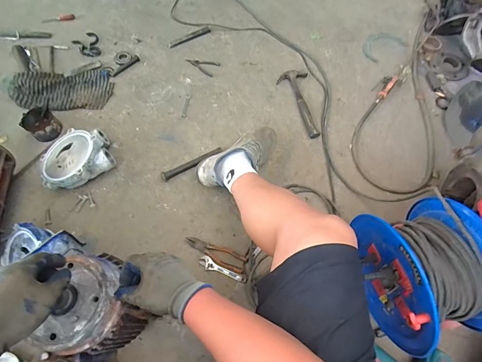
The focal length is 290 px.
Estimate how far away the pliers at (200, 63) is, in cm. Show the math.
Opposite edges: (185, 60), (220, 65)
Actual span across the line of sight ≈ 14.4 cm
Span in pixels = √((220 − 185)² + (65 − 60)²) = 35 px
Depth = focal length × actual span / span in pixels = 290 × 14.4 / 35 = 119.3 cm
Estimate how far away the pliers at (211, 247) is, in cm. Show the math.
Opposite edges: (185, 238), (244, 265)
Actual span across the line of sight ≈ 18.7 cm
Span in pixels = √((244 − 185)² + (265 − 238)²) = 65 px
Depth = focal length × actual span / span in pixels = 290 × 18.7 / 65 = 83.4 cm
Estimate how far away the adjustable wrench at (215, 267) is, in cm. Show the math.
Opposite edges: (199, 258), (245, 282)
Actual span across the line of sight ≈ 14.6 cm
Span in pixels = √((245 − 199)² + (282 − 258)²) = 52 px
Depth = focal length × actual span / span in pixels = 290 × 14.6 / 52 = 81.4 cm
